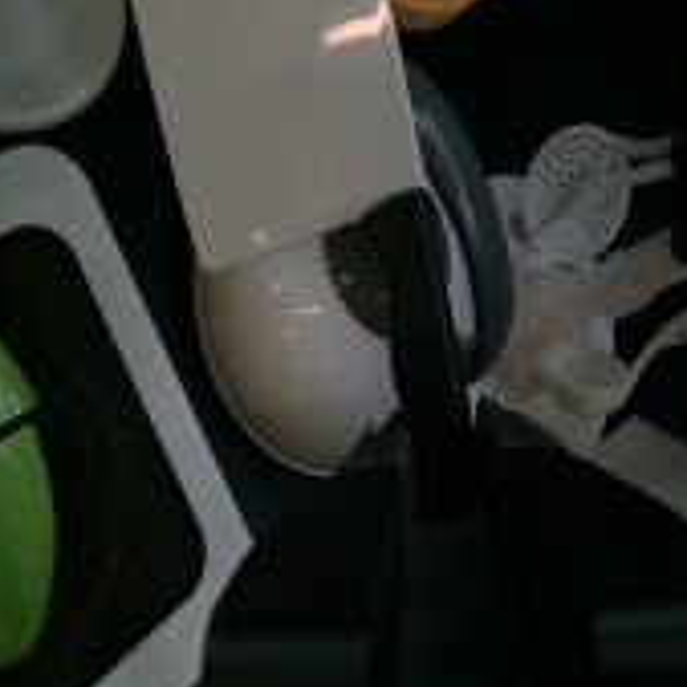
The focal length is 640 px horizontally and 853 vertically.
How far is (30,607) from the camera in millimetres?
196

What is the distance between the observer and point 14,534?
0.626 feet

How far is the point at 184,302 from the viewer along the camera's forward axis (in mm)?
286

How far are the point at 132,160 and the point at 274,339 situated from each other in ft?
0.318

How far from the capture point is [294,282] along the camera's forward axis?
9.81 inches

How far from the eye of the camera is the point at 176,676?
23.2 centimetres

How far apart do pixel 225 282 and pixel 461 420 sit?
0.152 meters

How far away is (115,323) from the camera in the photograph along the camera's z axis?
0.815 ft

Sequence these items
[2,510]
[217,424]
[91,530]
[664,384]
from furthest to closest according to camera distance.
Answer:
[664,384] > [217,424] > [91,530] > [2,510]

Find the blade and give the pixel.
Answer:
[241, 34]

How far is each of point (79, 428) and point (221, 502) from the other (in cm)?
5.4

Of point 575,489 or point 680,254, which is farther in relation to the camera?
point 680,254

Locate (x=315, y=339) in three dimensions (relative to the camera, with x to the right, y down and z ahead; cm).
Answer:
(-1.1, -0.1, 25.1)

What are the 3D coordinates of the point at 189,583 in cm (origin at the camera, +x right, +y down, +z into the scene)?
(-5.6, 6.6, 24.0)

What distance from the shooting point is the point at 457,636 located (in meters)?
0.326

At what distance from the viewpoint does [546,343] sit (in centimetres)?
32.4

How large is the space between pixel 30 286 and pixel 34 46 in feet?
0.270

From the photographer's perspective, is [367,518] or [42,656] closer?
[367,518]
